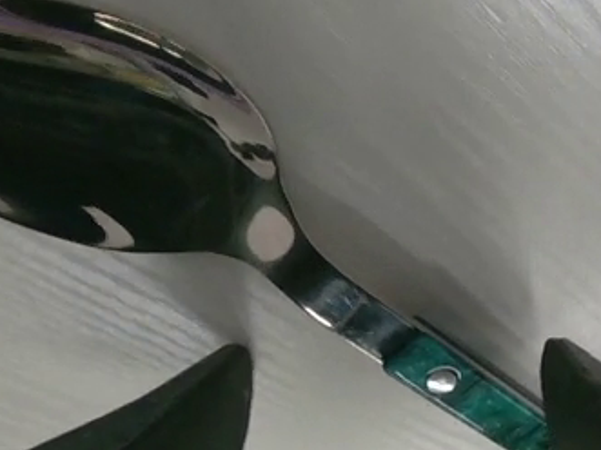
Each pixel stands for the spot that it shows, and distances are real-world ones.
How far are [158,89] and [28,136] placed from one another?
0.069ft

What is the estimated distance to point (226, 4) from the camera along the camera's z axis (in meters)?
0.116

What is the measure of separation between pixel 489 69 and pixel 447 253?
3.7 centimetres

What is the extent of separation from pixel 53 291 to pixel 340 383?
6.1 centimetres

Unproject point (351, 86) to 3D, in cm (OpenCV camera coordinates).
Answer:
(0.9, -2.4, 12.2)

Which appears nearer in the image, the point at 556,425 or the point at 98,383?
the point at 556,425

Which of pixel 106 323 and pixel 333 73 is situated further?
pixel 106 323

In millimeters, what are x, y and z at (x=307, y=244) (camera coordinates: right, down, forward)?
(2, 4, 134)

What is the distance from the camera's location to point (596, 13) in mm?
116

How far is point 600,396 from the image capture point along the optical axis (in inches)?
4.12

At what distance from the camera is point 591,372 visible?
0.117m

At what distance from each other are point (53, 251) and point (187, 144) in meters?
0.036

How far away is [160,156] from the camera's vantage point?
0.120 m

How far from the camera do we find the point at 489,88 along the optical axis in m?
0.122

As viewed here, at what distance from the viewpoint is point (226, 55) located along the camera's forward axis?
120mm

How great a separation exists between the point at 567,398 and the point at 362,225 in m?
0.049

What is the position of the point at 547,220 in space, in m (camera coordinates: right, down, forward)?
(0.049, -0.001, 0.136)

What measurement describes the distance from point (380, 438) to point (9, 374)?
0.080m

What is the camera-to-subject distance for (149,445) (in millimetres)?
95

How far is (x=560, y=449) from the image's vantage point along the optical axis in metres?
0.126
